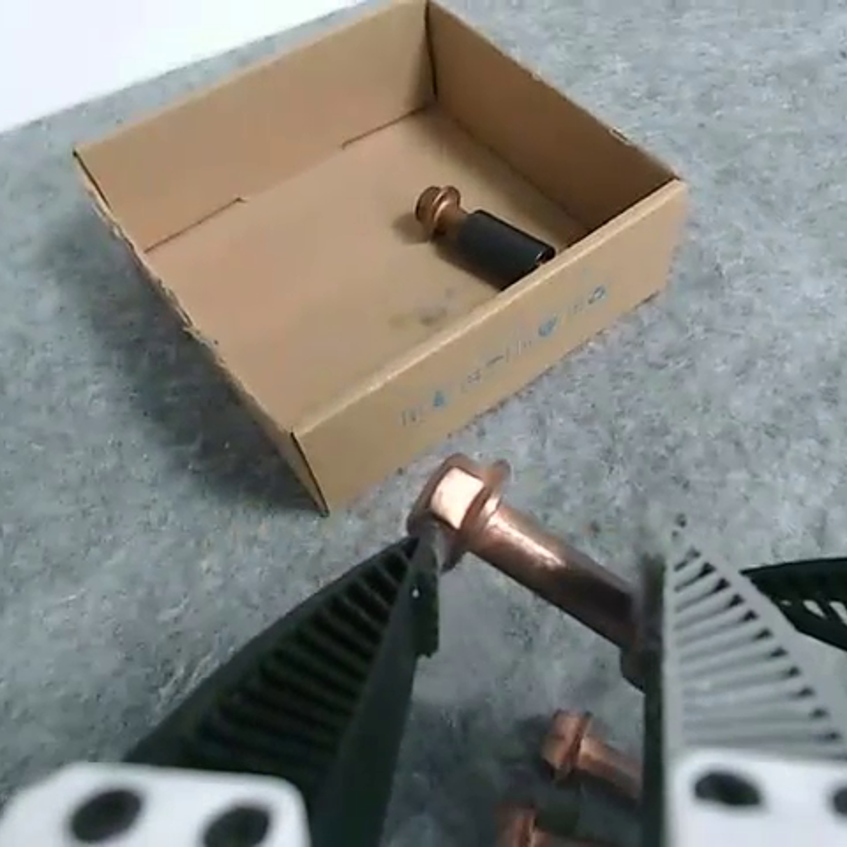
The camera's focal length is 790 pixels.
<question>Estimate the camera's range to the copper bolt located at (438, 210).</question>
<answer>29.4 centimeters</answer>
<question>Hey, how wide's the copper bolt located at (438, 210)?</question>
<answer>1.6 centimeters</answer>
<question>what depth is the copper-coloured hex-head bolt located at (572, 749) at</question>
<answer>20.3 centimeters</answer>
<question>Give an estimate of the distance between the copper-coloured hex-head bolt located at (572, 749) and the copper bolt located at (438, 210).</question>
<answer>18.9 centimeters</answer>
